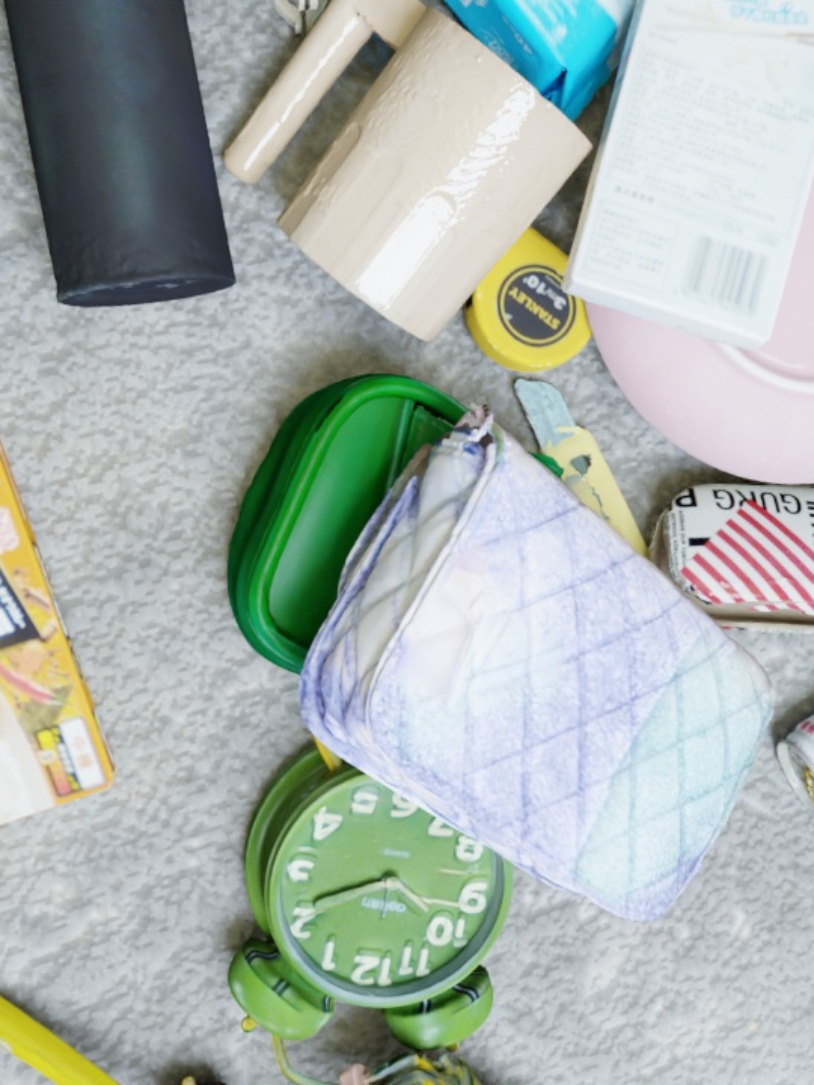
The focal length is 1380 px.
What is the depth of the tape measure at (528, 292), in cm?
60.6
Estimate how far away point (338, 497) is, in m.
0.548
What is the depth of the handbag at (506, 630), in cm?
55.1
